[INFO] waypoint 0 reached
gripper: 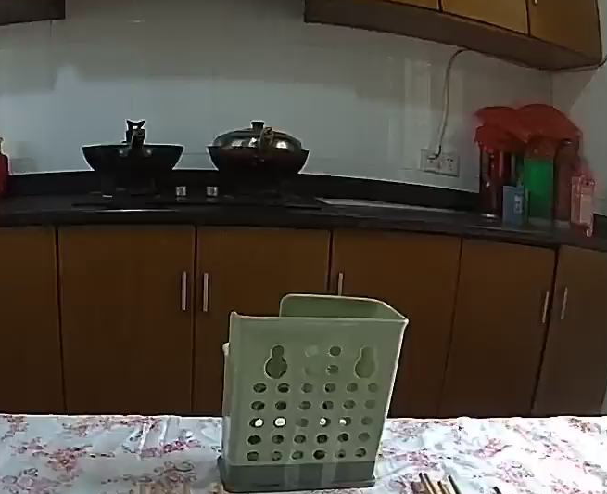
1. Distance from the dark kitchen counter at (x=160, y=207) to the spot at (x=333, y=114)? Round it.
0.9 m
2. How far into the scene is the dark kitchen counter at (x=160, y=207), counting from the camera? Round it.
1.5 m
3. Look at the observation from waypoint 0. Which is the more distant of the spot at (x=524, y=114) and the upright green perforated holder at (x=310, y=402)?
the spot at (x=524, y=114)
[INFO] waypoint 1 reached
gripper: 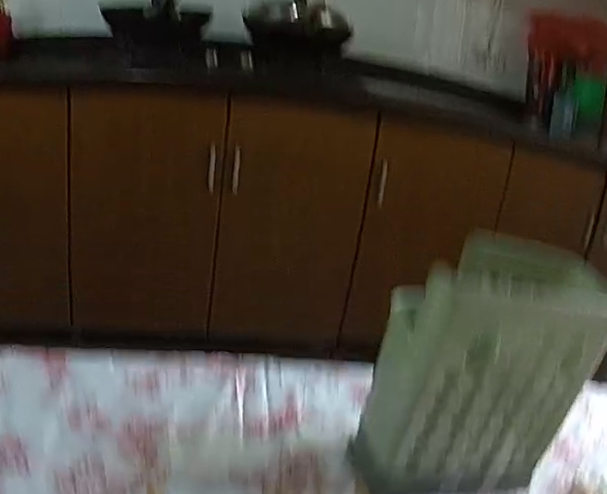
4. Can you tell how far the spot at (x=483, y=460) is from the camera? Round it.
0.3 m
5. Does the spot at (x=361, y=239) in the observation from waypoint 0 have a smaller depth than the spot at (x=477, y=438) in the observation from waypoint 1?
no
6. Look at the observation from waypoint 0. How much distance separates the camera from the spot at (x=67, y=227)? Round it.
1.4 m
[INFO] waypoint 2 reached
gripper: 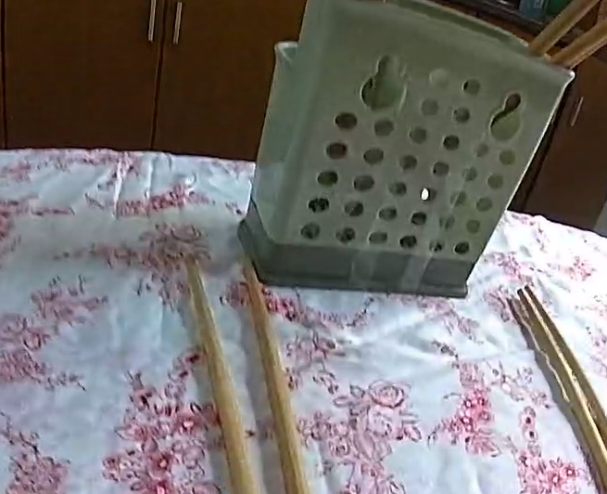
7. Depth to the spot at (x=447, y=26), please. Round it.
0.2 m
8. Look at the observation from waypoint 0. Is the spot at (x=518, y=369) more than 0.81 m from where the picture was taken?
yes
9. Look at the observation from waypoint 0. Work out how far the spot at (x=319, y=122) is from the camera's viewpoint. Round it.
2.1 m
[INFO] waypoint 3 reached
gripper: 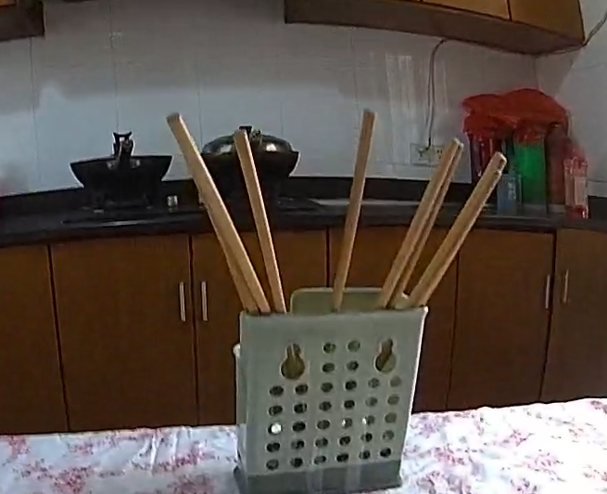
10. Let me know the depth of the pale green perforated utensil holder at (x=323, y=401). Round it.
0.4 m
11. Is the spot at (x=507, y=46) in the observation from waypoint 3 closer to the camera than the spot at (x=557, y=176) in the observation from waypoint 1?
no
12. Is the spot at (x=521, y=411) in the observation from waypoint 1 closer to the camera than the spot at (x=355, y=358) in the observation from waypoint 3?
yes
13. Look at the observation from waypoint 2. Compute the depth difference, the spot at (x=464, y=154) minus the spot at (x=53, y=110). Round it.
-1.0 m
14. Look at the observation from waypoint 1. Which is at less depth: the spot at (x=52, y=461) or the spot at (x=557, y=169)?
the spot at (x=52, y=461)
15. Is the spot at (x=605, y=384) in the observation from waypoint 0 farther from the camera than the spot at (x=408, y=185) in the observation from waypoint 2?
yes
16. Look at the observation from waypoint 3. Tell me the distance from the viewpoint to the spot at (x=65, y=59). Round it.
1.9 m
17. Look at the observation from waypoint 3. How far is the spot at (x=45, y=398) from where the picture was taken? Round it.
1.4 m
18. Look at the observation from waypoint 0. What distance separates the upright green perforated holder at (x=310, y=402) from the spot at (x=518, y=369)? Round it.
1.6 m
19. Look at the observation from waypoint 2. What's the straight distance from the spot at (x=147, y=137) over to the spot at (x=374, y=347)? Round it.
1.3 m
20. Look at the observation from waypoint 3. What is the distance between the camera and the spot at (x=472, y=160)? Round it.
2.2 m
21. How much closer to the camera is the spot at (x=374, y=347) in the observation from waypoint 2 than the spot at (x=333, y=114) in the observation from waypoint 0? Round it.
1.9 m
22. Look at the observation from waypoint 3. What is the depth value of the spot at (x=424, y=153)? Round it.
2.2 m
